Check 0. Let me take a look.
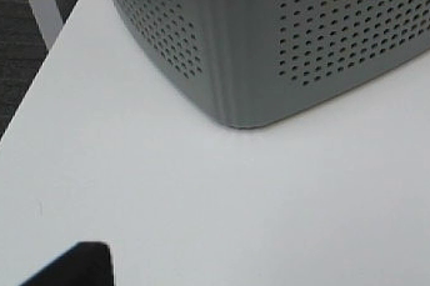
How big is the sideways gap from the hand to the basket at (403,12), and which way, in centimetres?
8.3 right
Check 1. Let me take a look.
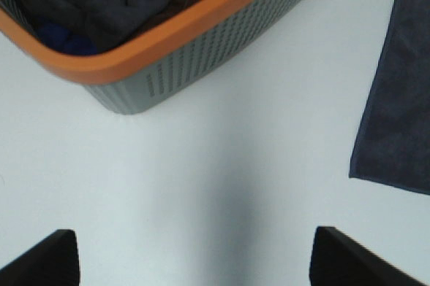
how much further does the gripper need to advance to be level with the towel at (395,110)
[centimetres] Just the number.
30.7
